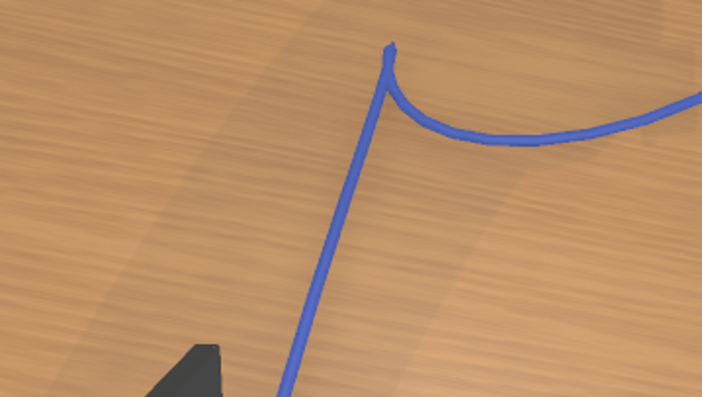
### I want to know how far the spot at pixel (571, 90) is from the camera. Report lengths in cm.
It's 32.2 centimetres away.

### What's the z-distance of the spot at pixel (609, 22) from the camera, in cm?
Close to 33.4 centimetres.

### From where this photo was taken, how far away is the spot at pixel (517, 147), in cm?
31.3 centimetres, roughly.

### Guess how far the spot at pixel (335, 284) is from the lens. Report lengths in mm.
That's 297 millimetres.

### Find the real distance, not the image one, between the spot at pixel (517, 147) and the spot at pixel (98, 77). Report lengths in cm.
15.3 centimetres or so.

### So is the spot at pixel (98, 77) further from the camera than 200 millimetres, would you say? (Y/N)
Y

